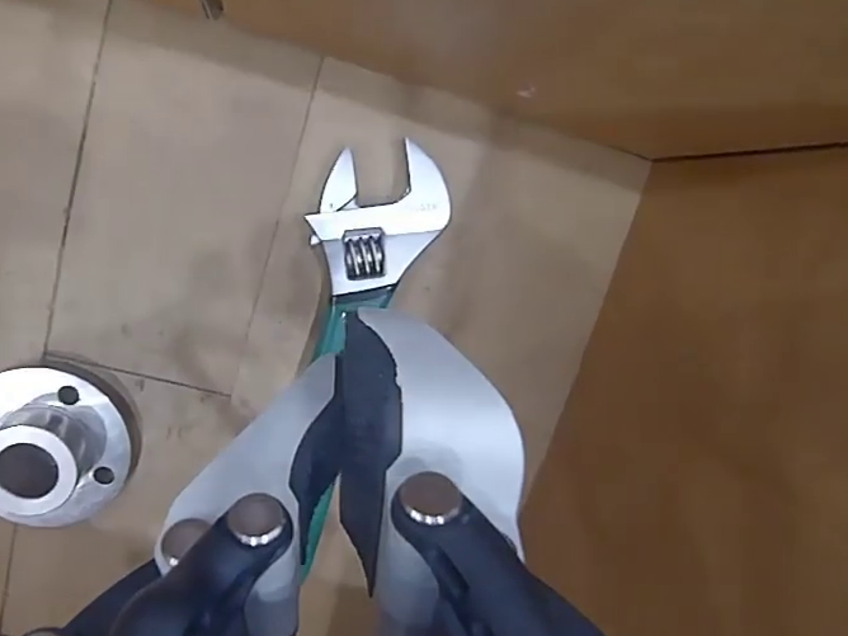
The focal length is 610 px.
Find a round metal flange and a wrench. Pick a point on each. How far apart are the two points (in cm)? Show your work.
Round metal flange: at (43, 444), depth ≈ 18.0 cm
Wrench: at (370, 244), depth ≈ 18.5 cm
Gap in the image plane ≈ 11.3 cm
Depth gap = 18.5 − 18.0 = 0.5 cm
Total distance = √(gap in the image plane² + depth gap²) = √(11.3² + 0.5²) = 11.3 cm
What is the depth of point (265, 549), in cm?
8.6
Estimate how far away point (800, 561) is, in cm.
10.8
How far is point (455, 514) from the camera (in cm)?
8.6
